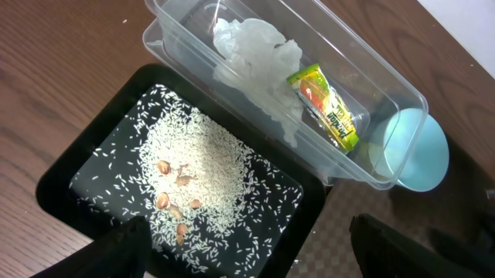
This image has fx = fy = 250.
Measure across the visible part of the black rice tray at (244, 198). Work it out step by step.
True size ≈ 28.5 cm
Edges: (87, 127), (293, 258)
Apparent size = √((293 - 87)² + (258 - 127)²) = 244 px
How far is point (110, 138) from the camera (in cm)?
29.1
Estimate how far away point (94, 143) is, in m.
0.281
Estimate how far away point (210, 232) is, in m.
0.308
